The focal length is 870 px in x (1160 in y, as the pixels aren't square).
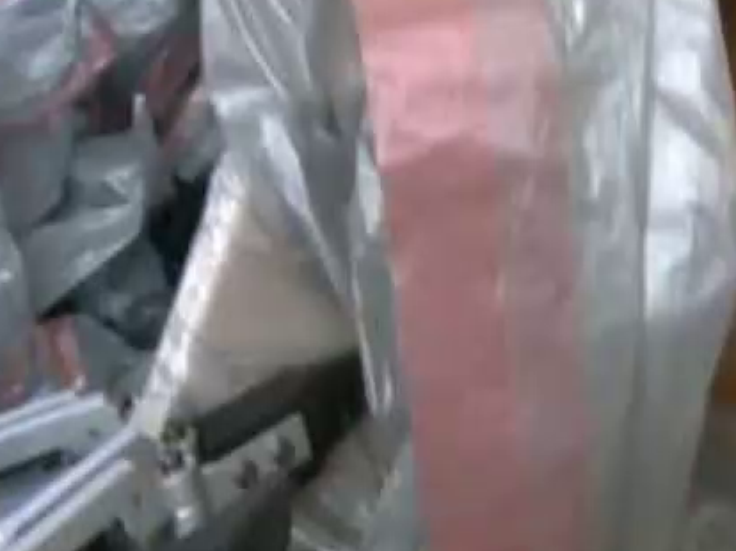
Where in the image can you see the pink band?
(472, 311)

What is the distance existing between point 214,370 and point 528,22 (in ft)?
0.38

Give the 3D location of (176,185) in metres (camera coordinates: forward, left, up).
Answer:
(0.863, 0.177, 0.061)

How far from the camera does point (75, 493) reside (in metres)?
0.18

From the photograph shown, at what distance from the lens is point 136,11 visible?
90.7 centimetres

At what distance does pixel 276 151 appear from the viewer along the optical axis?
19.3 centimetres

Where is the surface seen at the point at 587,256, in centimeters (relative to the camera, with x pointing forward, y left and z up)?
(12.6, -3.2, 0.2)

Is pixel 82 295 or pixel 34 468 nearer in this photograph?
pixel 34 468

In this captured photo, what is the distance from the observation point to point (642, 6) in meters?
0.13

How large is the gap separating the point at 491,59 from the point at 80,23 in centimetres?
81.9

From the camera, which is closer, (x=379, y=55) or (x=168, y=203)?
(x=379, y=55)

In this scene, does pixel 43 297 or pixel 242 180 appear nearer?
pixel 242 180

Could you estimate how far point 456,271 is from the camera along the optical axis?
0.412ft

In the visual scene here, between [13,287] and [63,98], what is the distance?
19.9 centimetres

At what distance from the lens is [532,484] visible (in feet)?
0.42

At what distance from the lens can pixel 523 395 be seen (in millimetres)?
127

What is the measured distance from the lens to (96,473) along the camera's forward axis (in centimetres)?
18.5
